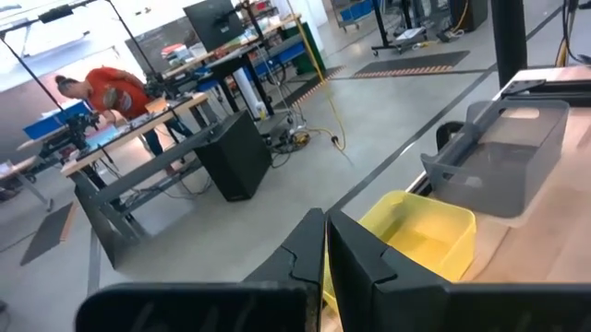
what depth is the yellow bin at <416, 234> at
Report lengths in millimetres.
I'd estimate 434 millimetres.
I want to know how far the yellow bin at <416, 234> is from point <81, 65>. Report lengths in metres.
Around 4.878 metres, point to point.
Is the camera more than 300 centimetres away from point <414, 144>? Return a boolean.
false
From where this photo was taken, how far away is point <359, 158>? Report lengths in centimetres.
It's roughly 232.8 centimetres from the lens.
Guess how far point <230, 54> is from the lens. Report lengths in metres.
It's 3.014 metres away.
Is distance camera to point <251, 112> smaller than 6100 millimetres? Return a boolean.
true
